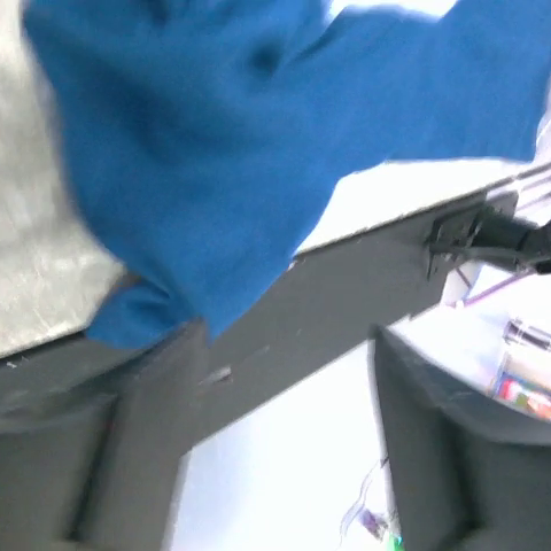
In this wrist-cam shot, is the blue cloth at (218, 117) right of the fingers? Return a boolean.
False
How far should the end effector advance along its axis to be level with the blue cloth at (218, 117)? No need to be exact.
About 13 centimeters along the axis.
